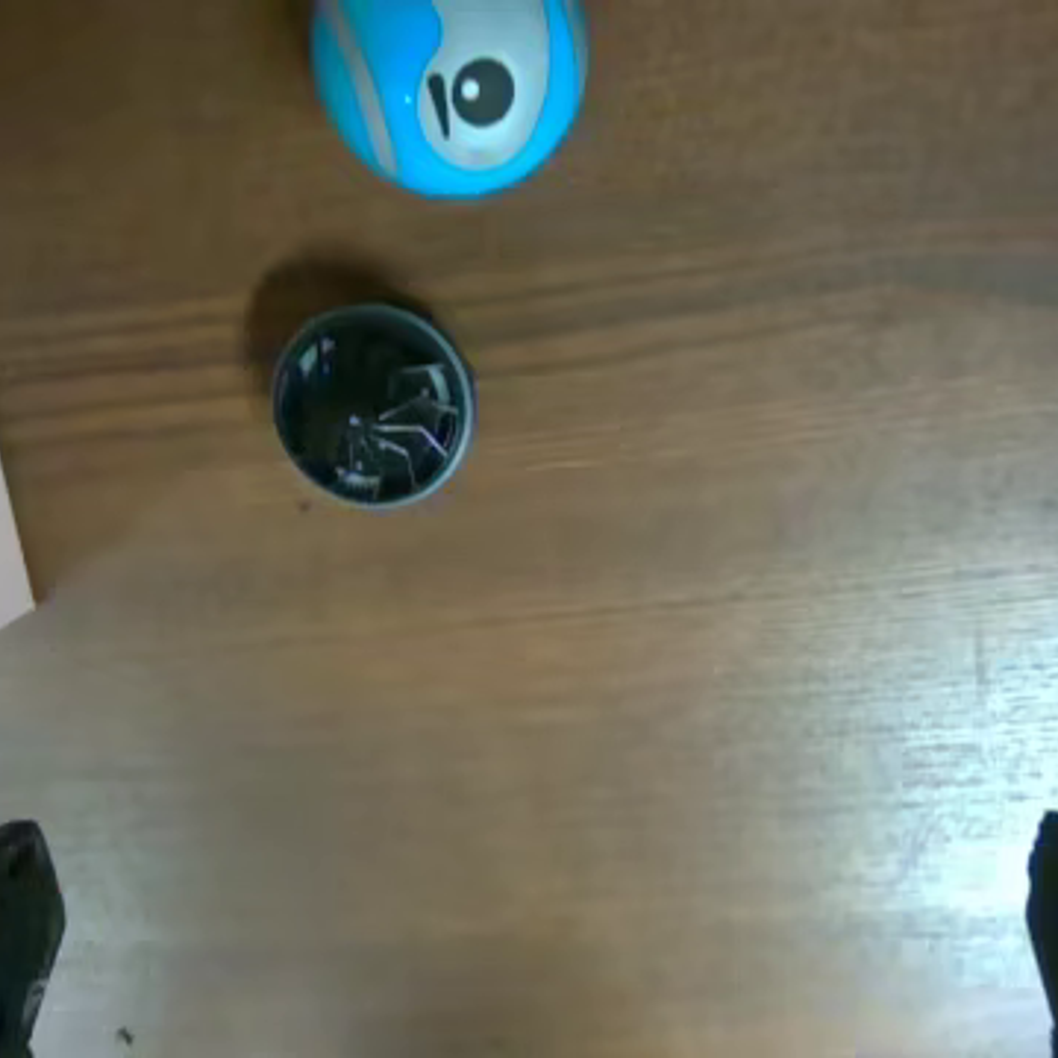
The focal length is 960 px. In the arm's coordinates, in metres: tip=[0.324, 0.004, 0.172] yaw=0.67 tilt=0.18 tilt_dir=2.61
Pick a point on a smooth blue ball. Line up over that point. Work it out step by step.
Smooth blue ball: pixel (448, 83)
Where the gripper would land: (562, 481)
Error right in the image ≈ -0.023 m
Error up in the image ≈ 0.093 m
Image right, in the arm's axes = (cos(yaw), sin(yaw)) = (cos(0.67), sin(0.67)) = (0.784, 0.621)
Image up, in the arm's axes = (-sin(yaw), cos(yaw)) = (-0.621, 0.784)
Move = error right × image right + error up × image up = -0.023 × (0.784, 0.621) + 0.093 × (-0.621, 0.784) = (-0.076, 0.059) m
New position = tip + move = (0.324, 0.004) + (-0.076, 0.059) = (0.248, 0.063) m
Distance to move = √((-0.076)² + 0.059²) = 0.096 m
Lined up to begin with (within 0.02 m)? 0.096 ≥ 0.02, so no
